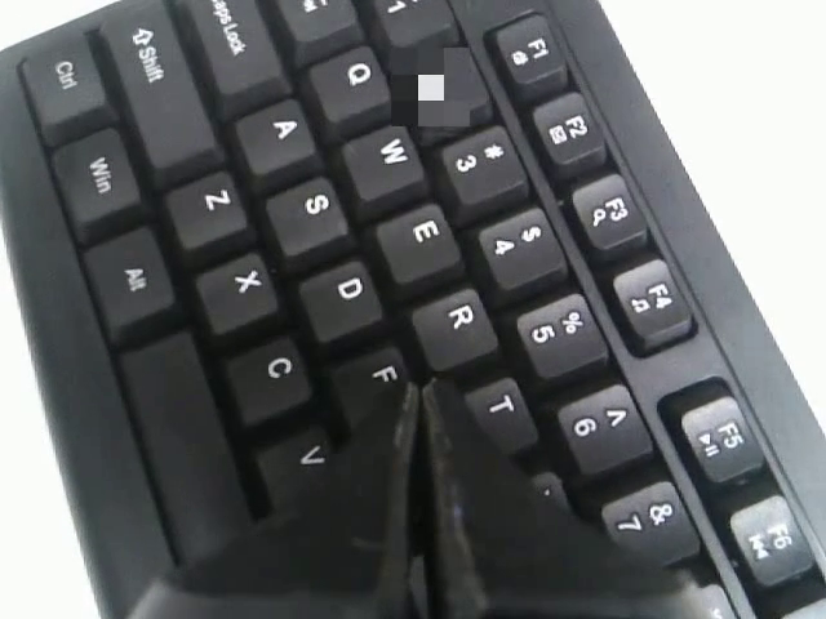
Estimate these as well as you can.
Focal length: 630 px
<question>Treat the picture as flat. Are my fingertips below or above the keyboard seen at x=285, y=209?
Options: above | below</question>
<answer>below</answer>
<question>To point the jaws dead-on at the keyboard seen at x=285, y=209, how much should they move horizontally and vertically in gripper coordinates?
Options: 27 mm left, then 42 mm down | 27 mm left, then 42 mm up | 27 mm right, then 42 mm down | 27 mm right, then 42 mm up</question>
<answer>27 mm left, then 42 mm up</answer>
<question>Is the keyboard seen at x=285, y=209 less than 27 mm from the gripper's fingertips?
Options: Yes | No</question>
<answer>No</answer>
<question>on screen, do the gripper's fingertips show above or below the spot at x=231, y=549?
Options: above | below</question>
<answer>above</answer>
